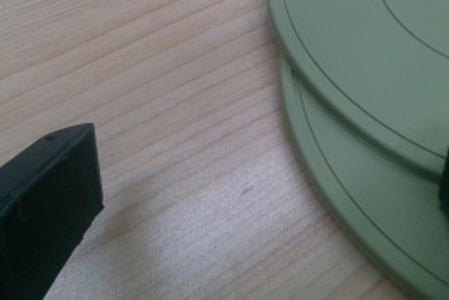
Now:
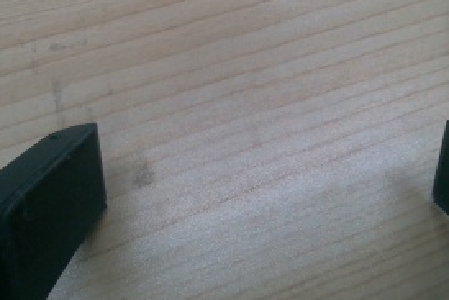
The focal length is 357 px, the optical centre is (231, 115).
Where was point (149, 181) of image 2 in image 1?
out of view
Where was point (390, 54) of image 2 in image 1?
[210, 97]
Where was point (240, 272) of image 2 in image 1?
out of view
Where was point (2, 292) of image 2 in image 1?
on the gripper
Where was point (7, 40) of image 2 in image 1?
out of view
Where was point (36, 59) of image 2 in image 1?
out of view
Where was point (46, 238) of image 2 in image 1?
on the gripper
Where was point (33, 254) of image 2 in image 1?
on the gripper
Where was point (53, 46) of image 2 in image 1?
out of view
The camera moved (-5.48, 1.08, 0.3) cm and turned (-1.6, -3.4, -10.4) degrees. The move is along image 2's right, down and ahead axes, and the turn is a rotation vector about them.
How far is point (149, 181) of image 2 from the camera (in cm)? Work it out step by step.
Same point in image 1: out of view, so can't triangulate
Depth ≈ 10.4 cm
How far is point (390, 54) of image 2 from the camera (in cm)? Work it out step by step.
Same point in image 1: (210, 97)
Lens distortion: small
With the camera's turn undone = (210, 97) rotated by (1.6, 3.4, 10.4) degrees = (236, 85)
Disparity in x = 236 − 390 = -154 px
Pixels from centre = 236 − 231 = 5 px
Depth = (focal length × move right − pixels from centre × move ahead) / disparity = (357 × (-5.48) − 5 × 0.3) / (-154) = (-1956.36 − 1.5) / (-154) = -1957.86 / (-154) = 12.7 cm
